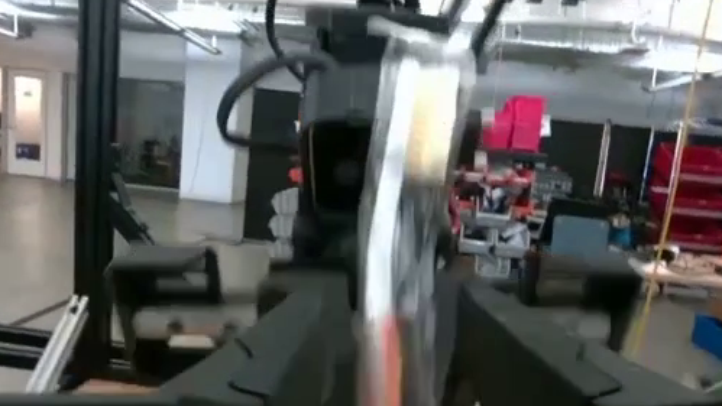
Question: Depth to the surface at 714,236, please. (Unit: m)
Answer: 3.753

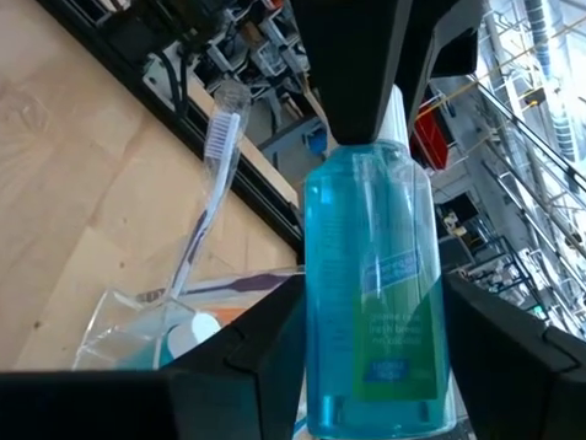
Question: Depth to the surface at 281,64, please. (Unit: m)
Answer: 1.997

